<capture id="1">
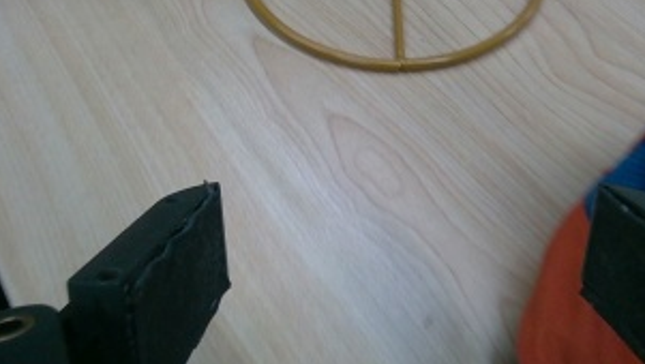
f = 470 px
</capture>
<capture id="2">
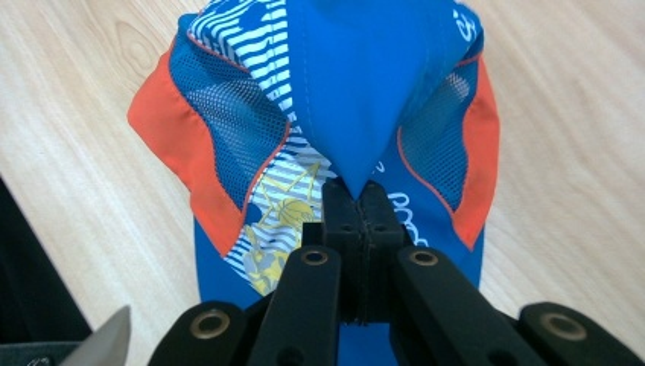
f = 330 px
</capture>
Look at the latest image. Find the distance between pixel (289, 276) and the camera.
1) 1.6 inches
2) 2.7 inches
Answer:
2
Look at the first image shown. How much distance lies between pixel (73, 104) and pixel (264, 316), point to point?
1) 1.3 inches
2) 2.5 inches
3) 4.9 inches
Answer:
3
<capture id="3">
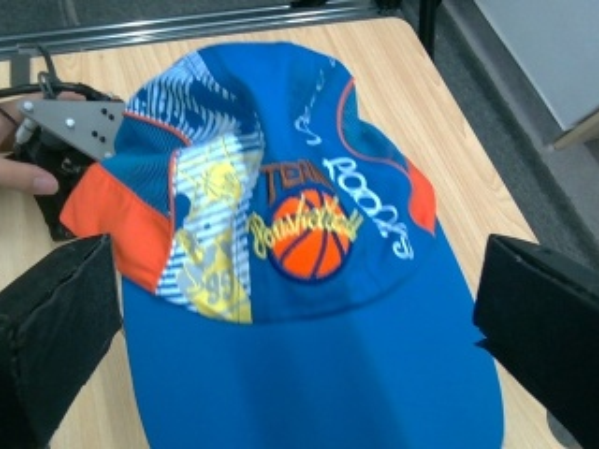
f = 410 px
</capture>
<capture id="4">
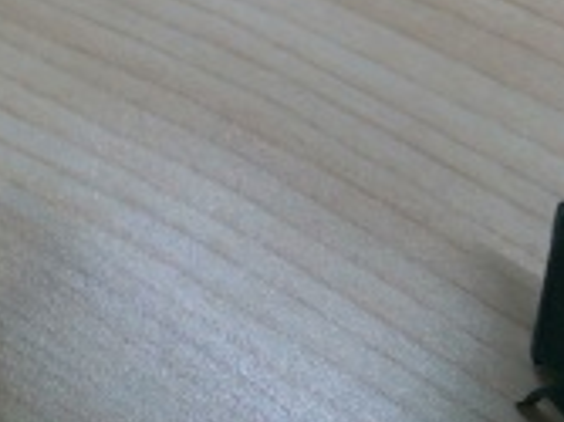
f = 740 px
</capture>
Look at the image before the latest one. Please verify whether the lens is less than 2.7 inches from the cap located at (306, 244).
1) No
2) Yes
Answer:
1
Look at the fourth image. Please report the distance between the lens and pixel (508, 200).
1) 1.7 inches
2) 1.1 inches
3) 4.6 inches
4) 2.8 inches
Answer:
3
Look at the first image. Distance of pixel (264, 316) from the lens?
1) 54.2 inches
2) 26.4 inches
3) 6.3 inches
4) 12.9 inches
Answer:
3
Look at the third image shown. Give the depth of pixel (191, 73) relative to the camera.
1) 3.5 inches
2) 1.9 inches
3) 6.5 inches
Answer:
3
